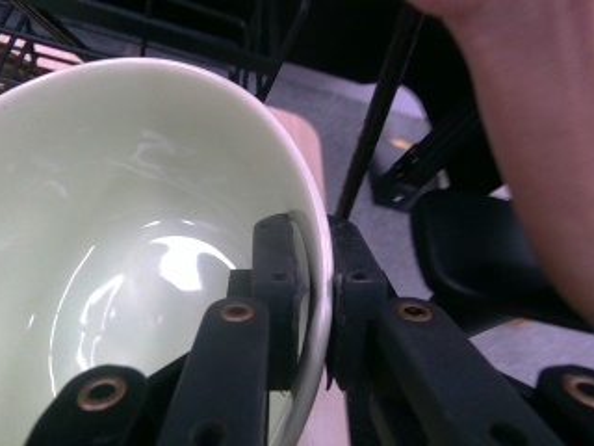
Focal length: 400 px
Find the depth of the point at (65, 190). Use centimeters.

Estimated at 15 centimeters.

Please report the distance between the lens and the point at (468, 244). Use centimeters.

The point at (468, 244) sits about 28 centimeters away.

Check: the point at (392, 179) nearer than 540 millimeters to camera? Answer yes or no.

no

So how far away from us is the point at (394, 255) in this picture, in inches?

It's 47 inches away.

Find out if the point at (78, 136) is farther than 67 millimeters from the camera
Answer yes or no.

yes

